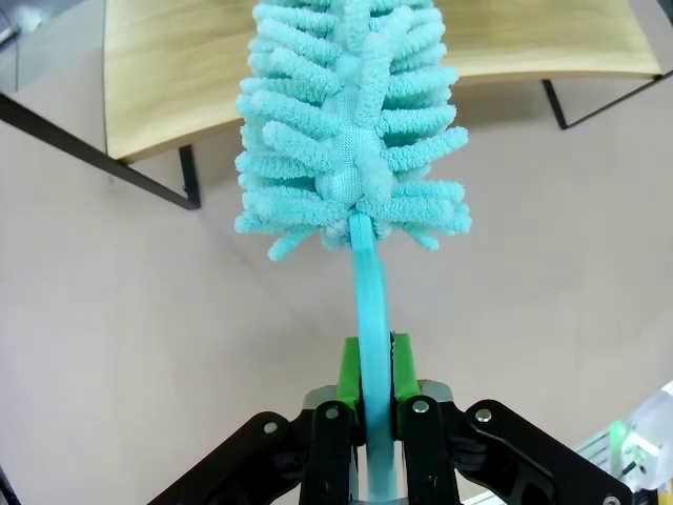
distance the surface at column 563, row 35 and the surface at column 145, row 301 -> 40.7 cm
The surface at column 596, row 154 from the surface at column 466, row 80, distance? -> 29.1 cm
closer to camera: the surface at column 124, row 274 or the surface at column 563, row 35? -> the surface at column 563, row 35
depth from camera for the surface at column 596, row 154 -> 36.7 cm
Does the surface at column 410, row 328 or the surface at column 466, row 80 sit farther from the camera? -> the surface at column 410, row 328
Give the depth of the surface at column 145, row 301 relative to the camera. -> 32.9 cm
